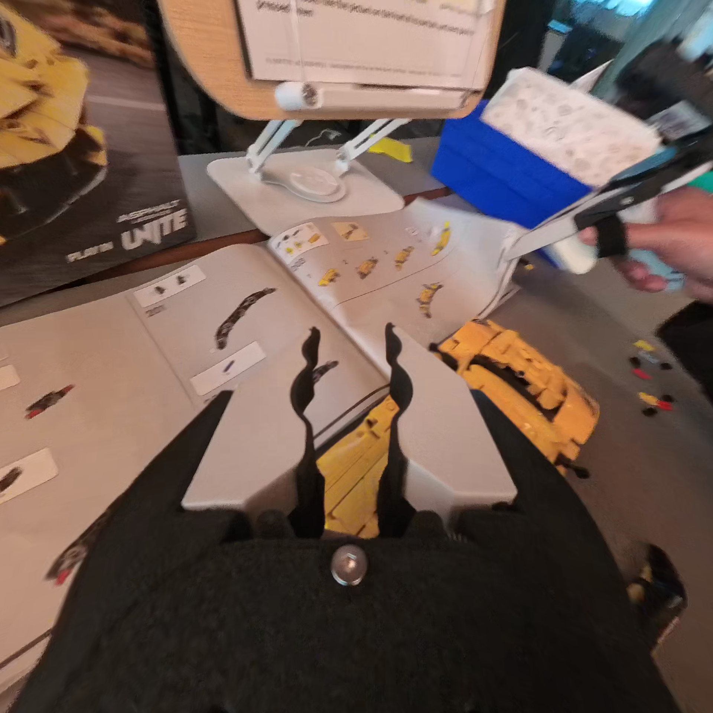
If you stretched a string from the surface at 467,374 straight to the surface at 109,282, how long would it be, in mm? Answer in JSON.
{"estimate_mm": 288}
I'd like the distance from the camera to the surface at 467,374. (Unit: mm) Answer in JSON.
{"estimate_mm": 196}
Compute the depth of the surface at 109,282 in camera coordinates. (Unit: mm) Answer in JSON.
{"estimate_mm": 244}
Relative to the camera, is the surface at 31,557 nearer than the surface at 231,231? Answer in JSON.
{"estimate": true}
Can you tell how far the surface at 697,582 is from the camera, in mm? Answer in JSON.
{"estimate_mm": 225}
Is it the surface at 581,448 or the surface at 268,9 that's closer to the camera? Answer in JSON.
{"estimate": "surface at 268,9"}
